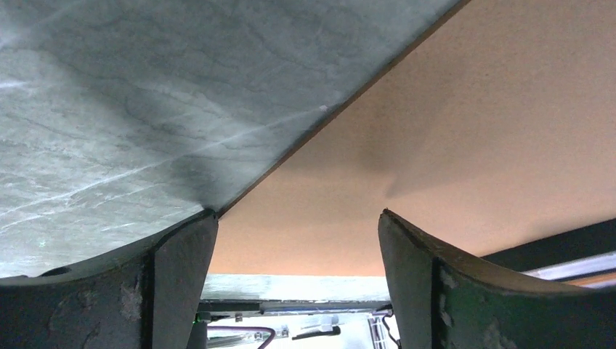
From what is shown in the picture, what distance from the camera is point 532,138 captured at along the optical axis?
0.126 metres

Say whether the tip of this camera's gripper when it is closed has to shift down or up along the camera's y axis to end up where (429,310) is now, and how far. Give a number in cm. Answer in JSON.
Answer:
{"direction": "down", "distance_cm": 2.0}

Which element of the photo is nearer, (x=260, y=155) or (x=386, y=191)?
(x=260, y=155)

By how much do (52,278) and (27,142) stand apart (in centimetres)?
4.8

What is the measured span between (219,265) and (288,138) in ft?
0.516

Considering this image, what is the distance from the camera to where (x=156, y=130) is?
0.092 metres

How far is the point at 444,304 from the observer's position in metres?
0.078

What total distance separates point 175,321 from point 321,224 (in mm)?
94

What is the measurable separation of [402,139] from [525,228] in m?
0.206

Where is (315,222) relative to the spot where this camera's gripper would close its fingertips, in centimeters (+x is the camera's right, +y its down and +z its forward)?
(1.1, 0.8, 2.6)

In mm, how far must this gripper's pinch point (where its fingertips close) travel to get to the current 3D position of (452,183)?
80

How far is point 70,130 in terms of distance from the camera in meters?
0.088

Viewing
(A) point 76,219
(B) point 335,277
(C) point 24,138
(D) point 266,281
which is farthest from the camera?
(B) point 335,277

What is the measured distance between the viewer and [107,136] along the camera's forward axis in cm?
9.2

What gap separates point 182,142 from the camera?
99 mm

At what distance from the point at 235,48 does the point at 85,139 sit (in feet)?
0.184

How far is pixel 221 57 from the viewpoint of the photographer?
0.241 feet

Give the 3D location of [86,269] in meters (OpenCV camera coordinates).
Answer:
(-0.053, 0.022, 0.075)

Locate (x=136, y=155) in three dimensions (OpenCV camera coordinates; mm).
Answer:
(-56, -7, 101)

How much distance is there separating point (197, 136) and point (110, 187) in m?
0.048

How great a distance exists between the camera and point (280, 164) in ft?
0.382

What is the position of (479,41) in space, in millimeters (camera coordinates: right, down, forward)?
(44, -34, 79)

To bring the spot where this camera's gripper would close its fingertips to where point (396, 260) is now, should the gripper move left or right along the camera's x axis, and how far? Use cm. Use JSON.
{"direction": "right", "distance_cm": 4.0}

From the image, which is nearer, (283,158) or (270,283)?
(283,158)

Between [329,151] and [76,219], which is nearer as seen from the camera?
[329,151]

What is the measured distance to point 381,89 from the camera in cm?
8.8

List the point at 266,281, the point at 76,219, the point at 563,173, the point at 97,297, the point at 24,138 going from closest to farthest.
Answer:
the point at 97,297 → the point at 24,138 → the point at 76,219 → the point at 563,173 → the point at 266,281
